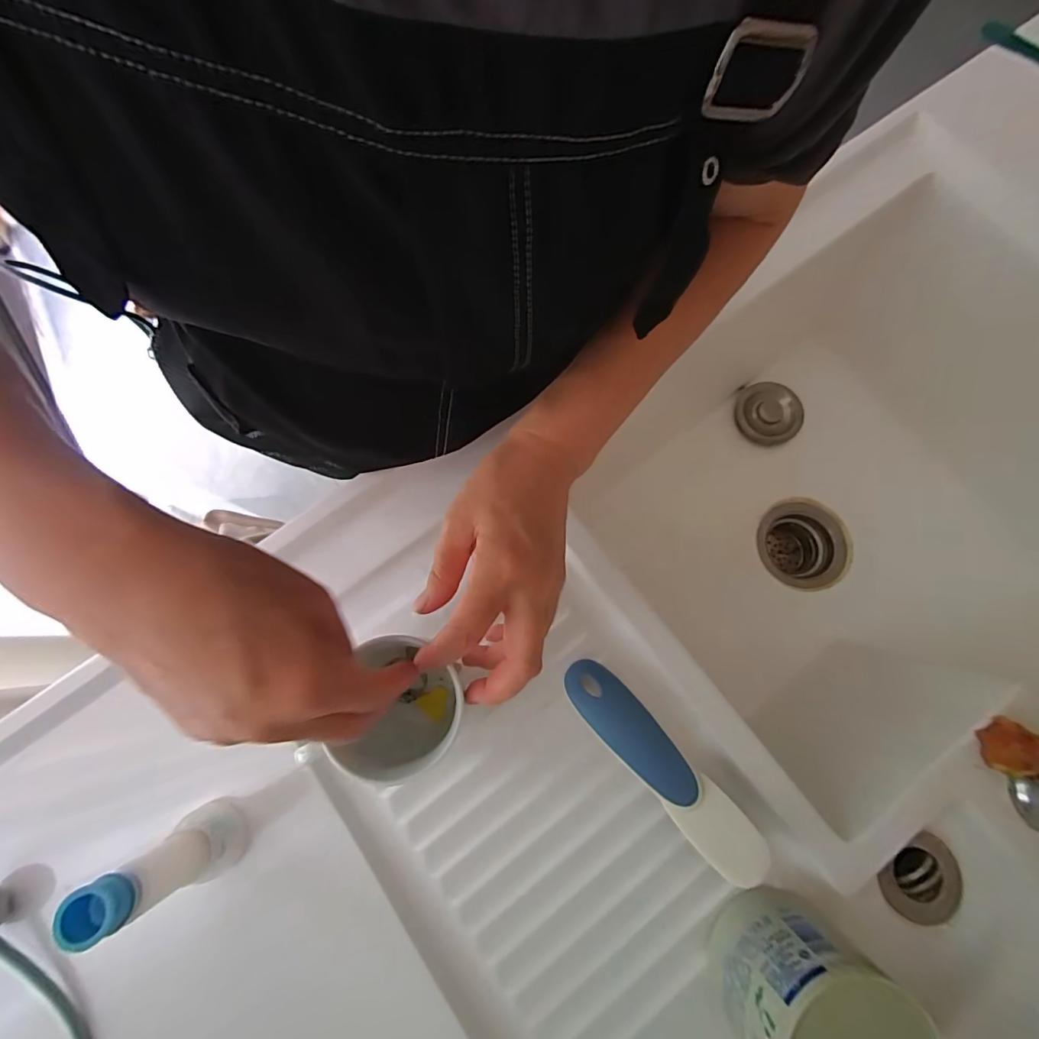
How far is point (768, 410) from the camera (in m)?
0.600
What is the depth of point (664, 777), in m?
0.311
